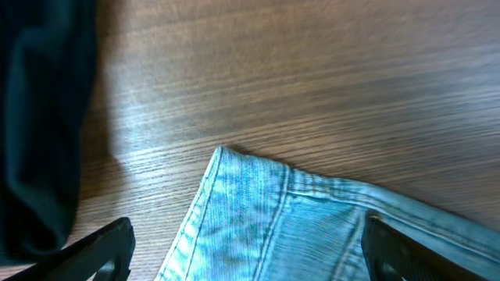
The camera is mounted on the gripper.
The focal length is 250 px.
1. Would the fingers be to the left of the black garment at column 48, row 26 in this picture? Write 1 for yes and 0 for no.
0
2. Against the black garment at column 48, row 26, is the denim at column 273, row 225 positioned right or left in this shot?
right
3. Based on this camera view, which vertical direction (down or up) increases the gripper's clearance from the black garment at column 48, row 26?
down
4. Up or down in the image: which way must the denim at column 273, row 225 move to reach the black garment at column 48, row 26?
up
